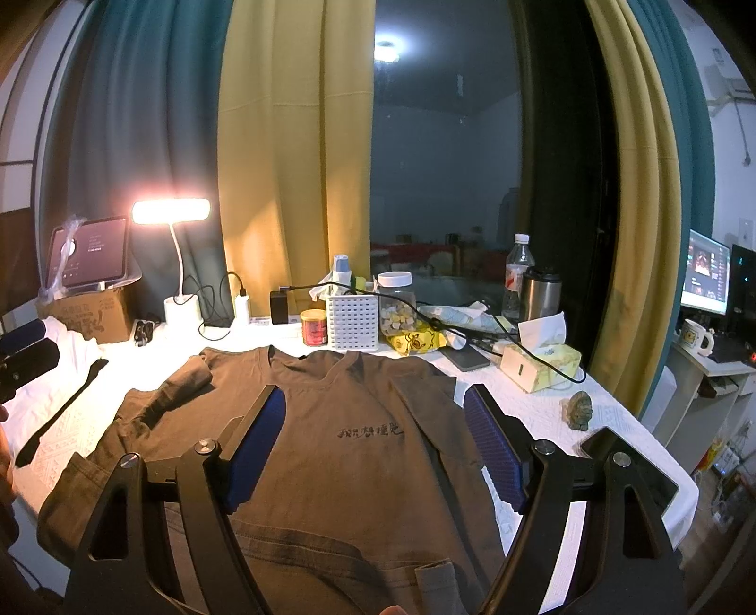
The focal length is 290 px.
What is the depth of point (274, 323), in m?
0.598
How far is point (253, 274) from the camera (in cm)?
59.3
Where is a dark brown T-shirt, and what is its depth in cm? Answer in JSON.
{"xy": [368, 509], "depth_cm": 23.1}
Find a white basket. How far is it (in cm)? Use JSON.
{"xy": [350, 314], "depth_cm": 52.3}
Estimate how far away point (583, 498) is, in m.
0.054
